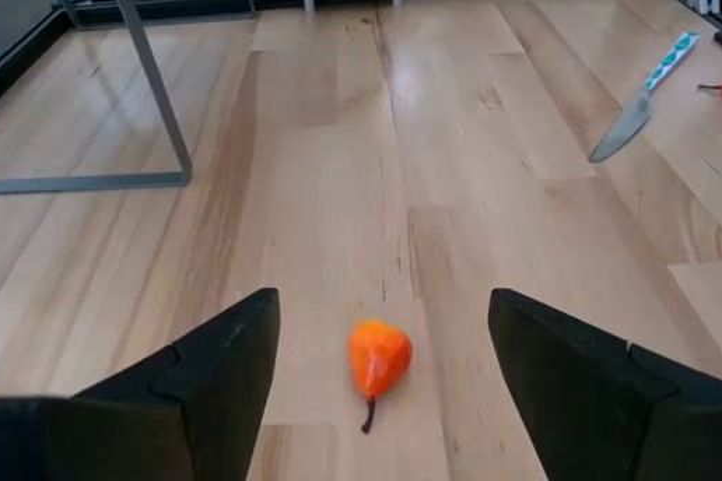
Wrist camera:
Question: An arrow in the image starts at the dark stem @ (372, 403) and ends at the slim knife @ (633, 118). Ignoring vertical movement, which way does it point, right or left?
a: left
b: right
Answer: b

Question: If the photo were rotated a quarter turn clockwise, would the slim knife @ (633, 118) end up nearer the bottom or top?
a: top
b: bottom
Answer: b

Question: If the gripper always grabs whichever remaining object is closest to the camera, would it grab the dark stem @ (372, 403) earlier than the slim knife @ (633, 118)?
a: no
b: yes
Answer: b

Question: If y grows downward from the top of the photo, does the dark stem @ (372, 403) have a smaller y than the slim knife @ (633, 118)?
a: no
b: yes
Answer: a

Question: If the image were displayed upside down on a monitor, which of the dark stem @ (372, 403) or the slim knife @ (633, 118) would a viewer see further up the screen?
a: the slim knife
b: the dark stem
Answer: b

